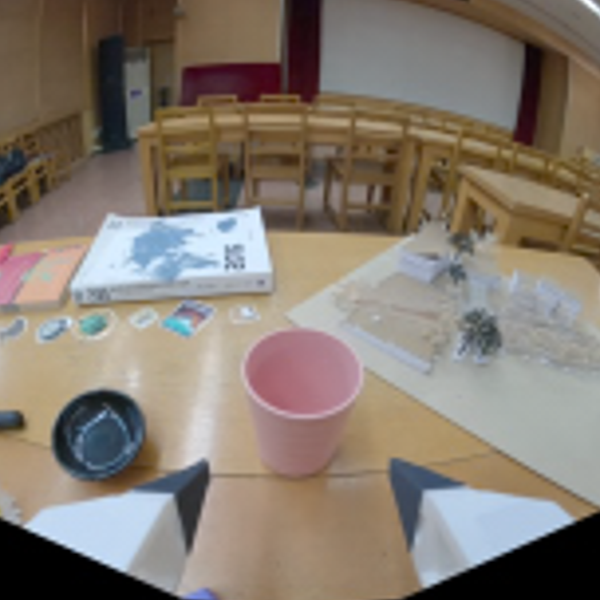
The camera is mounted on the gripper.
Input: In three-dimensional space, how far apart are the spot at pixel x=475, y=380 and the spot at pixel x=246, y=84? No need to be exact. Reply in plain English.
Output: That's roughly 223 inches.
Input: Verify: the spot at pixel x=475, y=380 has smaller depth from the camera than the spot at pixel x=76, y=167.
Output: yep
Input: Is the spot at pixel x=337, y=376 at less than 7 inches from the camera?
Output: nope
Input: camera to the spot at pixel x=246, y=84 distance pls
No need to be exact. Reply in plain English.
Output: It's roughly 184 inches from the lens.
Input: Am I right that the spot at pixel x=499, y=416 is closer to the camera than the spot at pixel x=148, y=84, or not?
Output: yep
